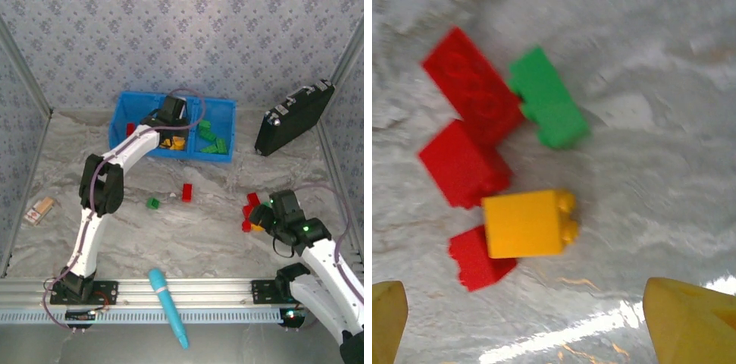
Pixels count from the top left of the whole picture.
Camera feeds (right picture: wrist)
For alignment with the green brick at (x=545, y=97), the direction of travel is right.
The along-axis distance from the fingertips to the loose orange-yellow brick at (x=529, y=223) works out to 0.055m.
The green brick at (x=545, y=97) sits 0.143m from the camera.
